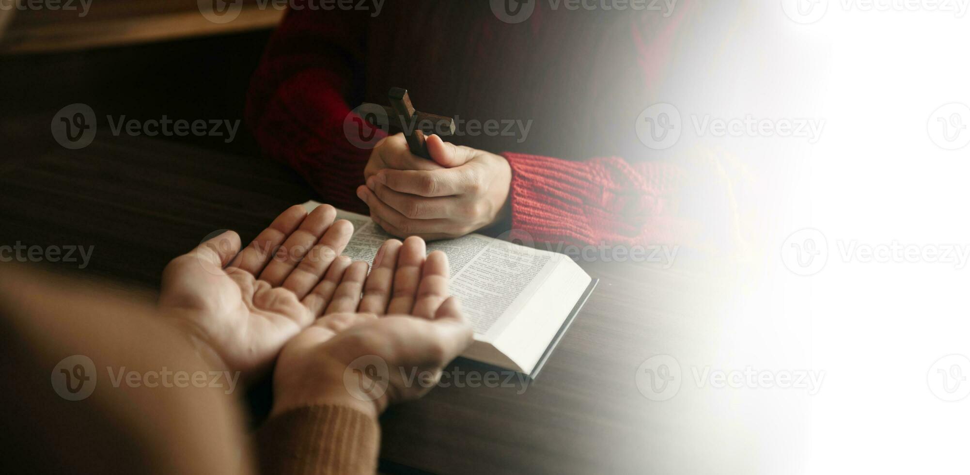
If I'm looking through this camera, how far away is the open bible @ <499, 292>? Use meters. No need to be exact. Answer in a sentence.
The open bible @ <499, 292> appears at a camera distance of 0.57 m.
